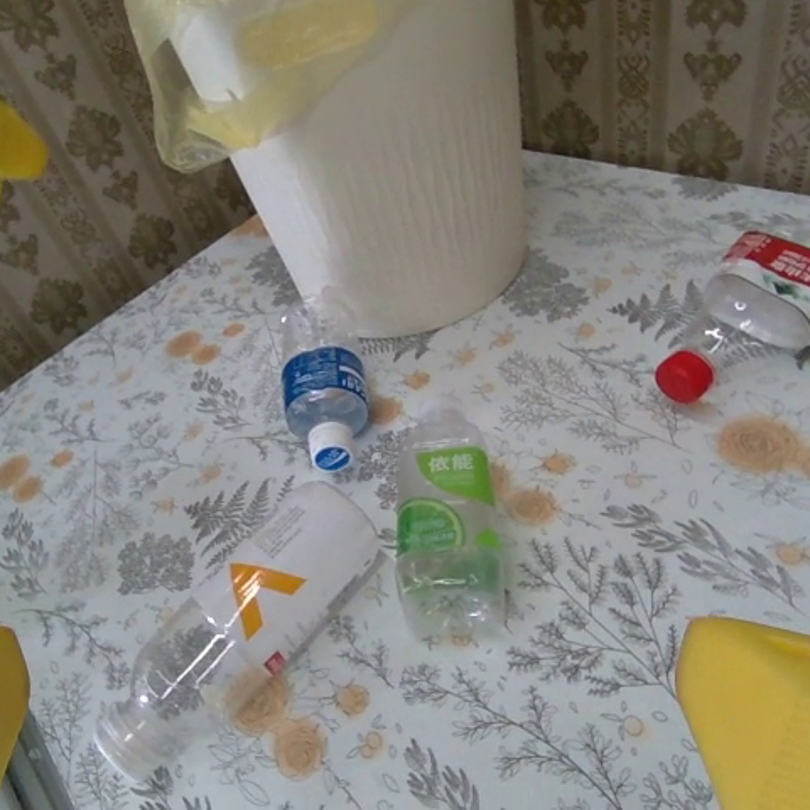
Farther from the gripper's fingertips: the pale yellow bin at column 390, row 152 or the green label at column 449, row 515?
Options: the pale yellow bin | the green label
the pale yellow bin
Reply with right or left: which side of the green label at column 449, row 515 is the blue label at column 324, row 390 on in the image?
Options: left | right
left
